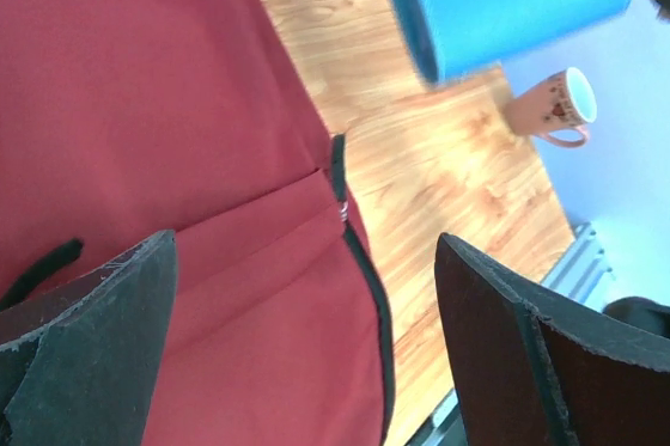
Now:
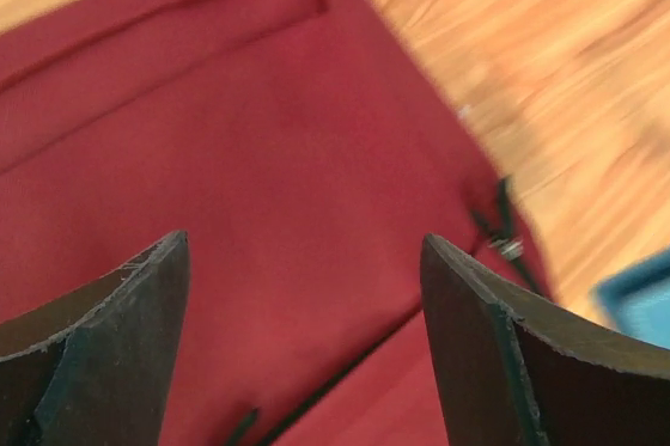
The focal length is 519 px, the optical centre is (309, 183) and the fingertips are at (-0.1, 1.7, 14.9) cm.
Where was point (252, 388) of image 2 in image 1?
[79, 224]
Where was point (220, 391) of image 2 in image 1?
[46, 218]
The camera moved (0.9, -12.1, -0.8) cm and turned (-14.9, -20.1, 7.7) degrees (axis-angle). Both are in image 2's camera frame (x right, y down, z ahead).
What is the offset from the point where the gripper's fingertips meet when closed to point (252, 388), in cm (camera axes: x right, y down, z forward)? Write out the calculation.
In image 1: (79, 224)
Lens distortion: small
Corrected for the turn = (79, 224) rotated by (14.9, 20.1, -7.7) degrees = (272, 106)
Parallax in y = 106 - 388 = -282 px
Pixels from centre = 106 - 183 = -77 px
Depth = (focal length * move down - pixels from centre * move ahead) / parallax = (519 * (-12.1) - (-77) * (-0.8)) / (-282) = (-6279.9 - 61.6) / (-282) = -6341.5 / (-282) = 22.5 cm
Right of the camera = (x - centre x) * depth / focal length = (252 - 309) * 22.5 / 519 = -2.5 cm
Down from the camera = (y - centre y) * depth / focal length = (388 - 183) * 22.5 / 519 = 8.9 cm
Offset = (right, down, depth) - fingertips = (-2.5, 8.9, 22.5) - (-0.1, 1.7, 14.9) = (-2.4, 7.2, 7.6) cm
Between the fingers? no
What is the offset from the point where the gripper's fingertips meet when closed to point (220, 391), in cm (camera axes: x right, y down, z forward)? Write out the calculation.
In image 1: (46, 218)
Lens distortion: small
Corrected for the turn = (46, 218) rotated by (14.9, 20.1, -7.7) degrees = (244, 105)
Parallax in y = 105 - 391 = -286 px
Pixels from centre = 105 - 183 = -78 px
Depth = (focal length * move down - pixels from centre * move ahead) / parallax = (519 * (-12.1) - (-78) * (-0.8)) / (-286) = (-6279.9 - 62.4) / (-286) = -6342.3 / (-286) = 22.2 cm
Right of the camera = (x - centre x) * depth / focal length = (220 - 309) * 22.2 / 519 = -3.8 cm
Down from the camera = (y - centre y) * depth / focal length = (391 - 183) * 22.2 / 519 = 8.9 cm
Offset = (right, down, depth) - fingertips = (-3.8, 8.9, 22.2) - (-0.1, 1.7, 14.9) = (-3.7, 7.2, 7.3) cm
Between the fingers? no
